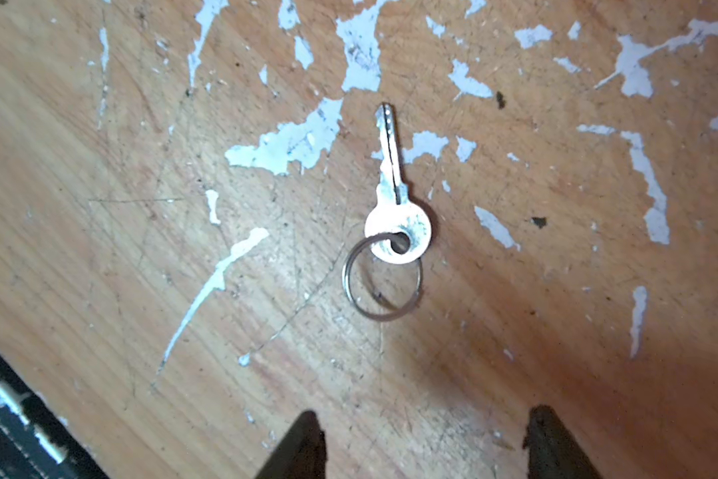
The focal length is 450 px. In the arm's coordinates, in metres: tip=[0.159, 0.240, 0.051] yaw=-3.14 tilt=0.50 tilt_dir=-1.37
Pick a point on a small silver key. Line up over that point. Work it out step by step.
Small silver key: pixel (395, 214)
Spot straight below the gripper: (434, 358)
Error right in the image ≈ -0.011 m
Error up in the image ≈ 0.040 m
Image right, in the arm's axes = (cos(yaw), sin(yaw)) = (cos(-3.14), sin(-3.14)) = (-1.000, -0.002)
Image up, in the arm's axes = (-sin(yaw), cos(yaw)) = (0.002, -1.000)
Move = error right * image right + error up * image up = -0.011 * (-1.000, -0.002) + 0.040 * (0.002, -1.000) = (0.011, -0.040) m
Goal = tip + move = (0.159, 0.240) + (0.011, -0.040) = (0.170, 0.200) m
Distance to move = sqrt(0.011^2 + (-0.040)^2) = 0.041 m
Already lined up (within 0.02 m)? 0.041 >= 0.02, so no
